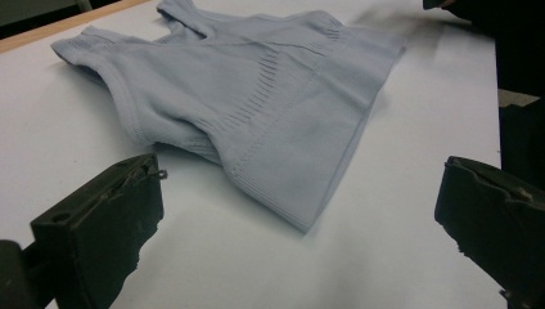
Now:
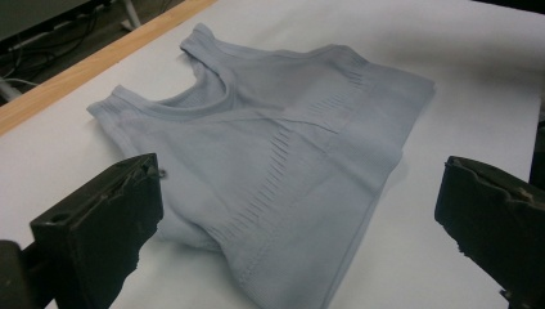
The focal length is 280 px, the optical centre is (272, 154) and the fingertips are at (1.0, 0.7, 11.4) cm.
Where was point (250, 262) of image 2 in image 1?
[243, 153]
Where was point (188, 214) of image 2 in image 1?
[172, 109]
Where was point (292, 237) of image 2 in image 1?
[287, 136]
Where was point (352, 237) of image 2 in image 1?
[347, 146]
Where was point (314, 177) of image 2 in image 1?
[304, 90]
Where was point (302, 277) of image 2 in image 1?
[300, 172]
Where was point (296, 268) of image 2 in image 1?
[293, 163]
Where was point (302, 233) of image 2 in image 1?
[297, 134]
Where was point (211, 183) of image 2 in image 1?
[197, 91]
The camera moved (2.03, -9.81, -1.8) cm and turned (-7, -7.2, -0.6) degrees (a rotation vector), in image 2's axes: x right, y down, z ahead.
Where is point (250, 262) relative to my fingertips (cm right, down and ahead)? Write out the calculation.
Match in image 1: (243, 153)
Lens distortion: small
Without the rotation = (243, 153) rotated by (7, 7.2, 0.6) degrees = (278, 119)
Shift in y = 119 - 262 = -143 px
Pixels from centre = 119 - 154 = -35 px
Depth = (focal length * move down - pixels from centre * move ahead) / shift = (280 * (-9.81) - (-35) * (-1.8)) / (-143) = (-2746.8 - 63) / (-143) = -2809.8 / (-143) = 19.6 cm
Right of the camera = (x - centre x) * depth / focal length = (250 - 272) * 19.6 / 280 = -1.5 cm
Down from the camera = (y - centre y) * depth / focal length = (262 - 154) * 19.6 / 280 = 7.6 cm
From the fingertips = (right, down, depth) - fingertips = (-1.5, 7.6, 19.6) - (1.0, 0.7, 11.4) = (-2.5, 6.9, 8.2) cm
Between the fingers? no
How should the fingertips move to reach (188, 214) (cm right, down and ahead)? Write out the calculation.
Match in image 1: (172, 109)
Lens distortion: small
Without the rotation = (172, 109) rotated by (7, 7.2, 0.6) degrees = (209, 74)
Shift in y = 74 - 214 = -140 px
Pixels from centre = 74 - 154 = -80 px
Depth = (focal length * move down - pixels from centre * move ahead) / shift = (280 * (-9.81) - (-80) * (-1.8)) / (-140) = (-2746.8 - 144) / (-140) = -2890.8 / (-140) = 20.6 cm
Right of the camera = (x - centre x) * depth / focal length = (188 - 272) * 20.6 / 280 = -6.2 cm
Down from the camera = (y - centre y) * depth / focal length = (214 - 154) * 20.6 / 280 = 4.4 cm
From the fingertips = (right, down, depth) - fingertips = (-6.2, 4.4, 20.6) - (1.0, 0.7, 11.4) = (-7.2, 3.7, 9.2) cm
Between the fingers? no
